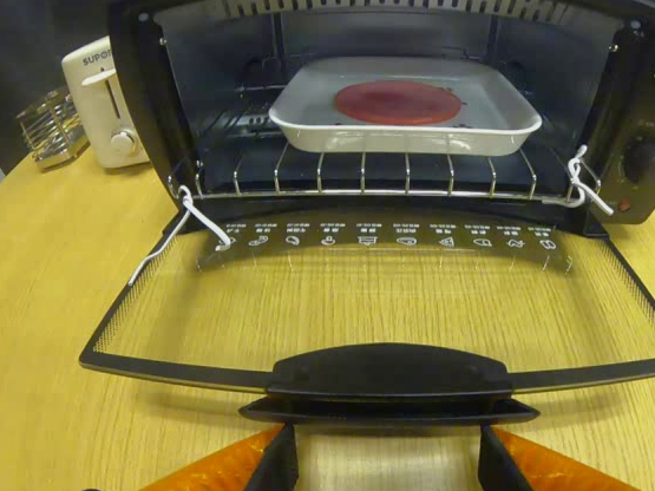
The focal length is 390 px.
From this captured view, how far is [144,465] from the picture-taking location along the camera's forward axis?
0.14 metres

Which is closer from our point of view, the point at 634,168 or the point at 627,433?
the point at 627,433

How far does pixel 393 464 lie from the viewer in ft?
0.45

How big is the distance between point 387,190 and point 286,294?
0.08 m

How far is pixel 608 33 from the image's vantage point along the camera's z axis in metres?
0.13

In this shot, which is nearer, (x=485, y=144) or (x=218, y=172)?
(x=485, y=144)

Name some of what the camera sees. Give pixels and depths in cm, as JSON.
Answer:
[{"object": "door handle", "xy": [385, 377], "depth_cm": 12.7}, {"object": "toaster oven", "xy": [408, 99], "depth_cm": 22.4}]

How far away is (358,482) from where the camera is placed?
0.13 m

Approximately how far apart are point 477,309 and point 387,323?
0.05m

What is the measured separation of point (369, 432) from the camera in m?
0.15

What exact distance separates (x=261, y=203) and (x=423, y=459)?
18.2 centimetres

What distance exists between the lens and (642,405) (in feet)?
0.43

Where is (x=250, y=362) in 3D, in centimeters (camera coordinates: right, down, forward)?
(-3.8, 6.3, 17.5)

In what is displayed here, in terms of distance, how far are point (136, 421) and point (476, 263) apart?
206 millimetres

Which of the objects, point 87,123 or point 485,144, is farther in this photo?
point 87,123

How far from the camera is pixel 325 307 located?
0.633 ft

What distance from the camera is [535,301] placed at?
18.2 cm

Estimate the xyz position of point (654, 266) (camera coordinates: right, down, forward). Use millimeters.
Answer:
(212, 9, 188)
